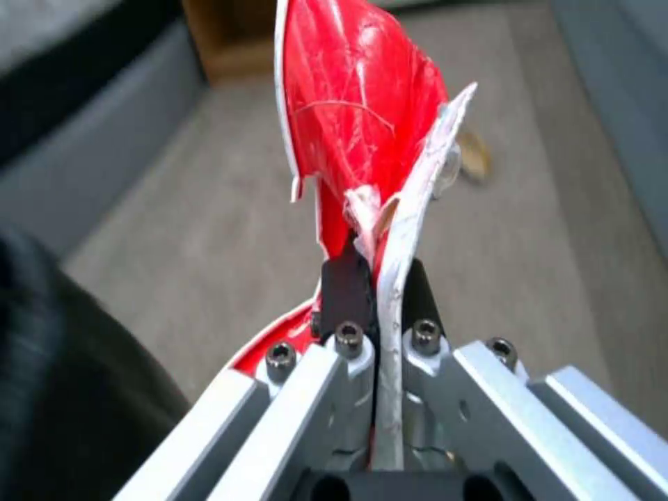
1. Depth comparison between pixel (449, 316) and the wrapper at (355, 119): which is farther?
Between pixel (449, 316) and the wrapper at (355, 119), the more distant from the lens is pixel (449, 316).
2. Which is the far one, pixel (96, 76) or pixel (223, 312)?
Comparing how far pixel (96, 76) and pixel (223, 312) are from the camera, the farther is pixel (96, 76).
3. Tell me which of pixel (509, 321) and pixel (377, 142) is more distant from the lens.
Measured from the camera, the farther of pixel (509, 321) and pixel (377, 142) is pixel (509, 321).
4. how far away is pixel (53, 300) from the camera in this shot
Use centimetres.
Pixel (53, 300) is at a depth of 21.8 cm.
5. Please report the distance between the lens and pixel (69, 263). Use centimetres.
The distance from the camera to pixel (69, 263) is 76.4 cm.
6. Estimate how far pixel (69, 263) lies from the wrapper at (355, 119) in the physical scene. Use centimetres.
Taking depth into account, the wrapper at (355, 119) and pixel (69, 263) are 88.0 cm apart.
7. need distance pixel (96, 76) to pixel (377, 142)
Use centimetres.
Measured point to point, pixel (96, 76) and pixel (377, 142) are 106.8 cm apart.
